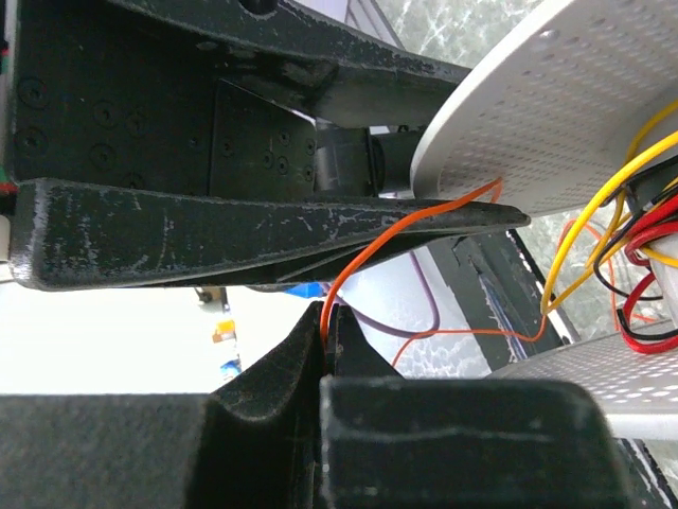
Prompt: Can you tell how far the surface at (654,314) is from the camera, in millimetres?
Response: I'd estimate 272 millimetres.

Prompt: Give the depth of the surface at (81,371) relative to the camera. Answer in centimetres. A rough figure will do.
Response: 267 centimetres, roughly.

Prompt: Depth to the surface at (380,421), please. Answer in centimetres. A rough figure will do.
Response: Roughly 3 centimetres from the viewpoint.

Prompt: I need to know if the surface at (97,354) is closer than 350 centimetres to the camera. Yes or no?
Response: Yes.

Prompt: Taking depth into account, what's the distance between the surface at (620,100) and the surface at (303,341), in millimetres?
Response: roughly 87 millimetres

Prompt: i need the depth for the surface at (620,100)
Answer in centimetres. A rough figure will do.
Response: About 10 centimetres.

